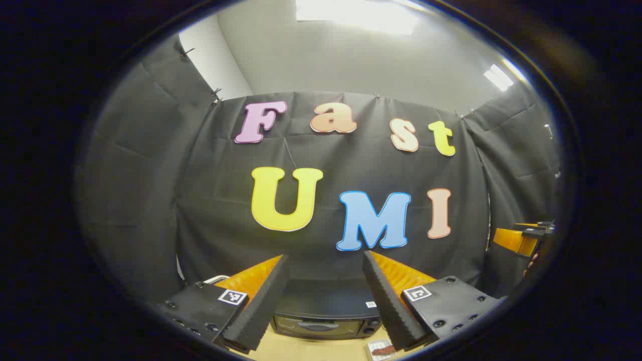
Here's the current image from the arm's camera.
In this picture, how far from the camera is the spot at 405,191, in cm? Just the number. 71.2
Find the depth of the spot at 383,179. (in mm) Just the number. 725
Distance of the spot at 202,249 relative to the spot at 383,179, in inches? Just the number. 40.8
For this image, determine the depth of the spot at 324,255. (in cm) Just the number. 63.5
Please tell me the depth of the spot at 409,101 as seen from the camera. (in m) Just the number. 0.878
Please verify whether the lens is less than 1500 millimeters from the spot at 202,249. yes
